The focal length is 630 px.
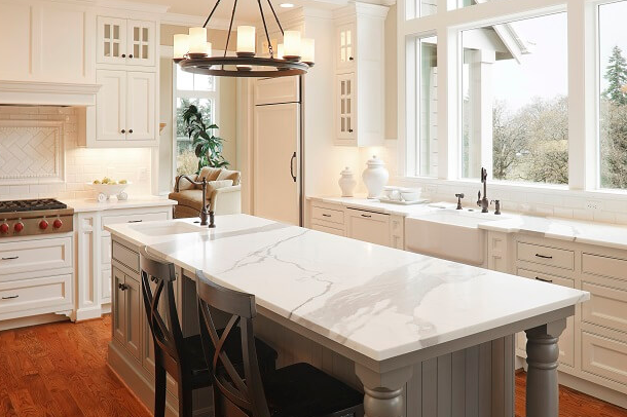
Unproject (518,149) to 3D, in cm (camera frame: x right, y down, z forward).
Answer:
(168, -48, 507)

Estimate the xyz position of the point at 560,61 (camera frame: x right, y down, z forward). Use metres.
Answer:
(1.87, -1.12, 4.66)

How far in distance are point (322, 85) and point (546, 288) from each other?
4.28 metres

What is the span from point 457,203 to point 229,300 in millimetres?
3464

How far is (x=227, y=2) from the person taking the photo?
5.73 meters

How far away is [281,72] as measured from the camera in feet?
11.7

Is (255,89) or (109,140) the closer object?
(109,140)

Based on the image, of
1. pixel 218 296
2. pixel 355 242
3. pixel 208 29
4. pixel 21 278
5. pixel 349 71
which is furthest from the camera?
pixel 208 29

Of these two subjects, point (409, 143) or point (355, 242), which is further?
point (409, 143)

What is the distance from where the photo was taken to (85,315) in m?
5.42

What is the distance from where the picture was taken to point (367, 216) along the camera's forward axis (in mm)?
5373

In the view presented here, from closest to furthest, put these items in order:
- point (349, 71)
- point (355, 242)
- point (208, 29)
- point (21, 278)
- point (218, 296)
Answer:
point (218, 296) → point (355, 242) → point (21, 278) → point (349, 71) → point (208, 29)

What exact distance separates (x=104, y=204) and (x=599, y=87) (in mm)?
4063

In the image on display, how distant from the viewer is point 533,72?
16.1 ft

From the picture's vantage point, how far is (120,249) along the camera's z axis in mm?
3939

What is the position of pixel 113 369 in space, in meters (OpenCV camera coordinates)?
(-1.31, 1.06, 4.25)

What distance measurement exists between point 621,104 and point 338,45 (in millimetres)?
2886

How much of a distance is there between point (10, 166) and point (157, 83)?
148 cm

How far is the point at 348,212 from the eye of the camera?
564 centimetres

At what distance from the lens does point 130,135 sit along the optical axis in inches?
232

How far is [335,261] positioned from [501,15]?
3.08m

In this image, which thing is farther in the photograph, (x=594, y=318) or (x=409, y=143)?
(x=409, y=143)

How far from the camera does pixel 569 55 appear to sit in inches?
175
